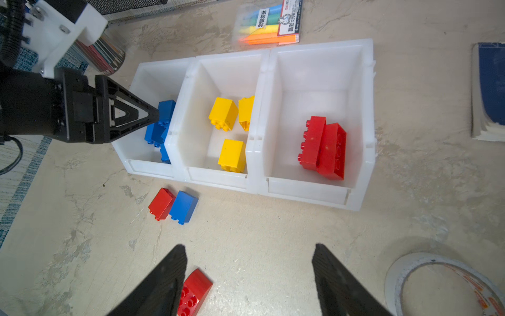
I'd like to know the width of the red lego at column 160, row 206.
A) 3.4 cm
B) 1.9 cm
A)
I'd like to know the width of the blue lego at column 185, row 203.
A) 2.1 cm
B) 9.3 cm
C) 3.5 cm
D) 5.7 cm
C)
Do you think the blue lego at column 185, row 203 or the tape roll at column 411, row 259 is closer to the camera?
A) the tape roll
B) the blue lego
A)
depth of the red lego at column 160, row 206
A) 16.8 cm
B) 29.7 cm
B)
